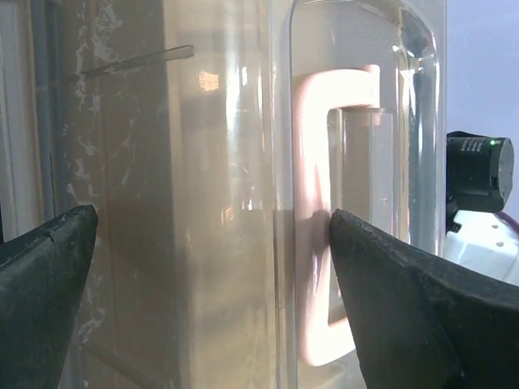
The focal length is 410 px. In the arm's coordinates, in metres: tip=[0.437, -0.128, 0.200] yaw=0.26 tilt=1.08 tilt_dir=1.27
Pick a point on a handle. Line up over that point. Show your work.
Handle: pixel (314, 220)
Spot straight below the gripper: (210, 216)
Error right in the picture ≈ 0.022 m
Error up in the picture ≈ -0.001 m
Picture right, in the arm's axes = (cos(yaw), sin(yaw)) = (cos(0.26), sin(0.26)) = (0.966, 0.257)
Picture up, in the arm's axes = (-sin(yaw), cos(yaw)) = (-0.257, 0.966)
Move = error right × picture right + error up × picture up = 0.022 × (0.966, 0.257) + (-0.001) × (-0.257, 0.966) = (0.022, 0.005) m
New position = tip + move = (0.437, -0.128) + (0.022, 0.005) = (0.459, -0.123) m
Length of the move = √(0.022² + 0.005²) = 0.023 m
Lined up already (within 0.02 m)? 0.023 ≥ 0.02, so no
